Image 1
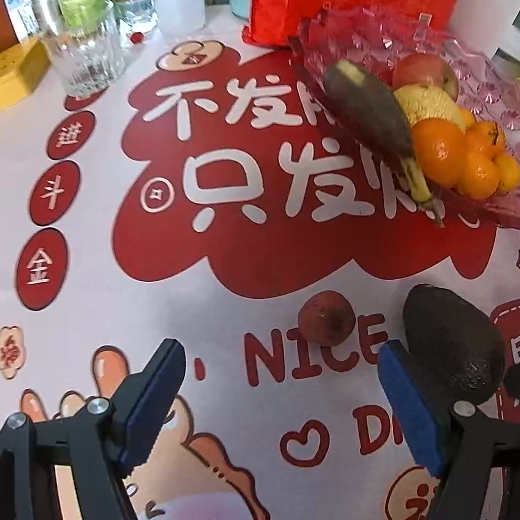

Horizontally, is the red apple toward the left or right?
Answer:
Right
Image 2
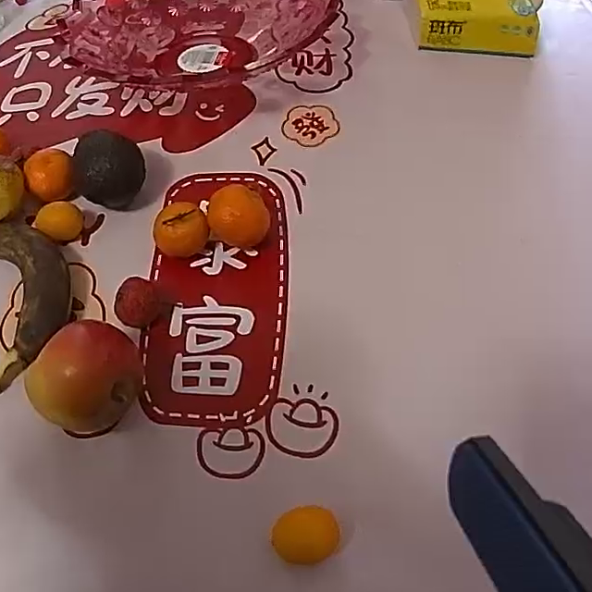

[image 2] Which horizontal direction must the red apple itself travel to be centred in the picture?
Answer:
Right
